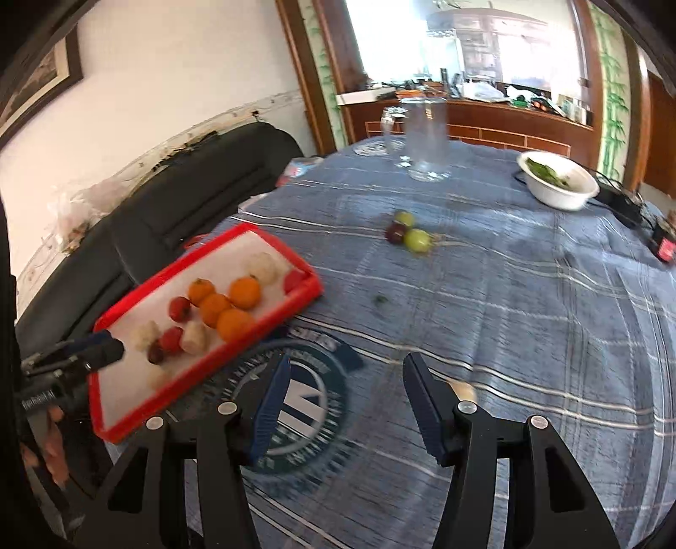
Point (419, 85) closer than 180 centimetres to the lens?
Yes
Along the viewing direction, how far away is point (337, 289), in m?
Approx. 0.27 metres
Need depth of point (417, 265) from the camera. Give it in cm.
Approx. 27 centimetres
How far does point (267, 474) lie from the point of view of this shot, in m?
Approx. 0.15 metres
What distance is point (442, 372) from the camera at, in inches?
Approx. 7 inches
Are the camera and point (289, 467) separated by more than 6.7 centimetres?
Yes
